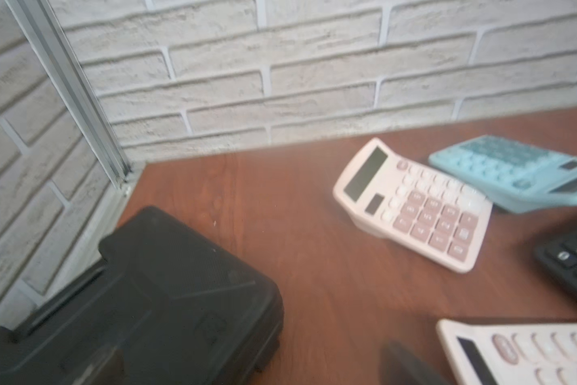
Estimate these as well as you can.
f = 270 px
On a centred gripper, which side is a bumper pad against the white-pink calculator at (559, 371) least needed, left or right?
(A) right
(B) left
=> B
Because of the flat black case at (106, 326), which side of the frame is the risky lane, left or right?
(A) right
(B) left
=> B
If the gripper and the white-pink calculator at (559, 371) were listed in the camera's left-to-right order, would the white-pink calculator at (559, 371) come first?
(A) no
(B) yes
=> A
